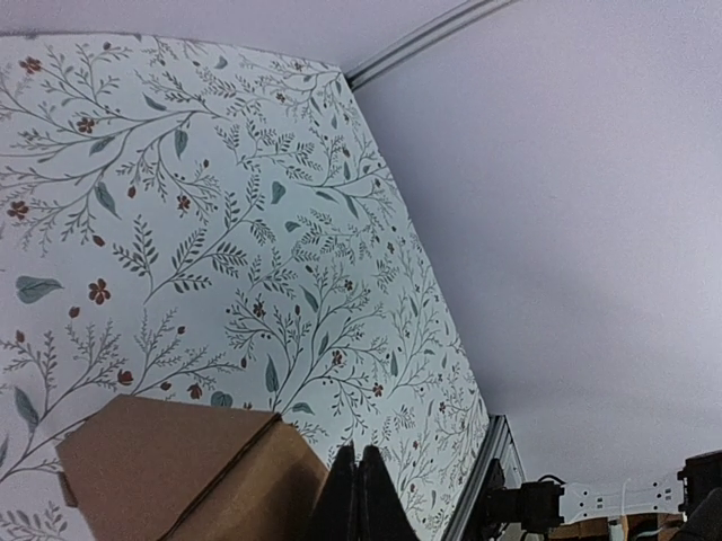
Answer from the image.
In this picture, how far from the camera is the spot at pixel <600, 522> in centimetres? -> Looks like 68.0 cm.
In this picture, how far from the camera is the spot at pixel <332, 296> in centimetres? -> Looks like 41.6 cm.
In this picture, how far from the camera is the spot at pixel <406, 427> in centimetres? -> Looks like 45.1 cm.
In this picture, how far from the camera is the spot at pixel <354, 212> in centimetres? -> Looks like 50.1 cm.
